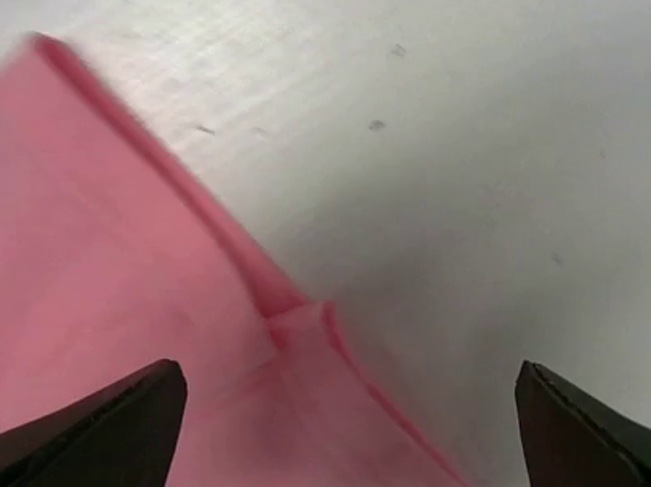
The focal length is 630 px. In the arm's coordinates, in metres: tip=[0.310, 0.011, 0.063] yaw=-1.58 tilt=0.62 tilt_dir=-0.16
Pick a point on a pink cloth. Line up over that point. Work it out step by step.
Pink cloth: pixel (45, 255)
Going straight down, the gripper lands at: (337, 312)
Error right in the picture ~ -0.088 m
Error up in the picture ~ 0.019 m
Picture right, in the arm's axes = (cos(yaw), sin(yaw)) = (cos(-1.58), sin(-1.58)) = (-0.009, -1.000)
Picture up, in the arm's axes = (-sin(yaw), cos(yaw)) = (1.000, -0.009)
Move = error right * picture right + error up * picture up = -0.088 * (-0.009, -1.000) + 0.019 * (1.000, -0.009) = (0.020, 0.088) m
Target = tip + move = (0.310, 0.011) + (0.020, 0.088) = (0.330, 0.099) m
Length of the move = sqrt(0.020**2 + 0.088**2) = 0.090 m
Already lined up (within 0.02 m)? 0.090 >= 0.02, so no
